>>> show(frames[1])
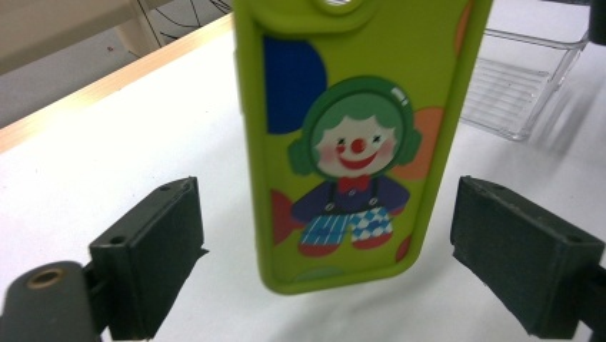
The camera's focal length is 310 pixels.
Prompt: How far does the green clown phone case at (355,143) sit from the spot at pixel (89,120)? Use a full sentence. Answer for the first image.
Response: The estimated distance from the green clown phone case at (355,143) to the spot at pixel (89,120) is 31.8 cm.

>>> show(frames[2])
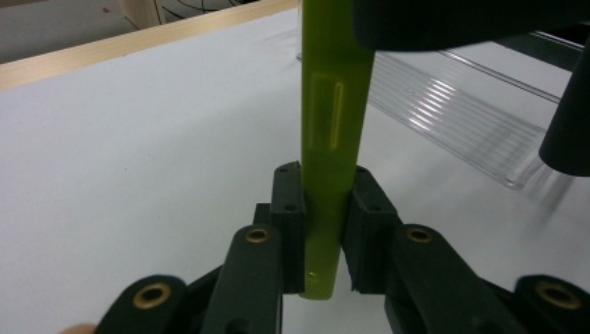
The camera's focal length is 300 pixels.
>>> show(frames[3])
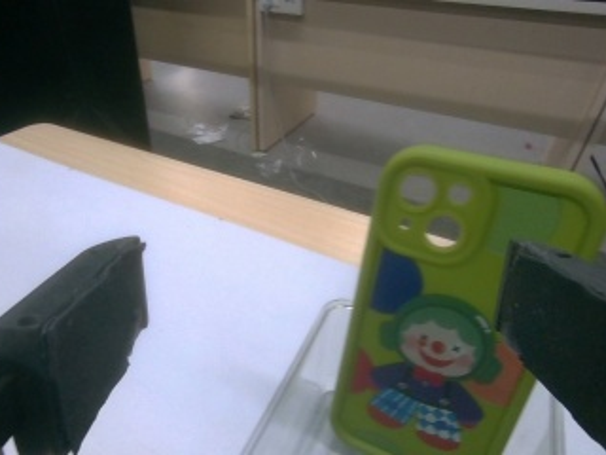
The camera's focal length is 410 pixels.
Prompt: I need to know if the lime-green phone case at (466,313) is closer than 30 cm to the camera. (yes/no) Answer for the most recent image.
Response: Yes.

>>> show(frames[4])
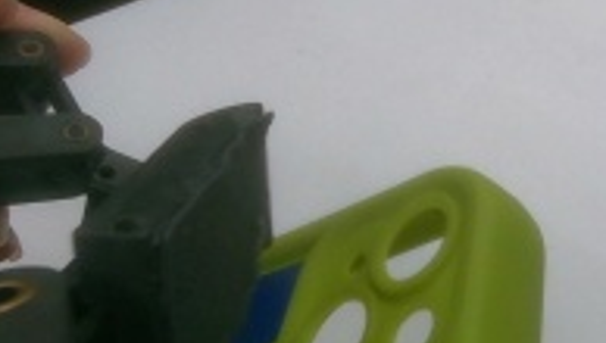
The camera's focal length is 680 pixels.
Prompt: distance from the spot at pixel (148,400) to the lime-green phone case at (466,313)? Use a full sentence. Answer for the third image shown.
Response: A string stretched from the spot at pixel (148,400) to the lime-green phone case at (466,313) would measure 17.9 cm.

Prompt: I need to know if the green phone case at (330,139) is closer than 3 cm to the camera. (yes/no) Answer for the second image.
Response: No.

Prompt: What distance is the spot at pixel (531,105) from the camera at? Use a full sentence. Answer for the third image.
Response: The distance from the camera to the spot at pixel (531,105) is 136.9 cm.

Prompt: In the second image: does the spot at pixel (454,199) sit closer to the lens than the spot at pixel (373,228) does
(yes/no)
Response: No.

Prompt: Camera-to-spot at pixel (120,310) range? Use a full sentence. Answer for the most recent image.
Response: The picture puts the spot at pixel (120,310) at a depth of 7.3 cm.

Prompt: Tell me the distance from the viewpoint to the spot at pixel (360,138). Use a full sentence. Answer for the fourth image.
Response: Along the camera's viewing axis, the spot at pixel (360,138) is 31.2 cm out.

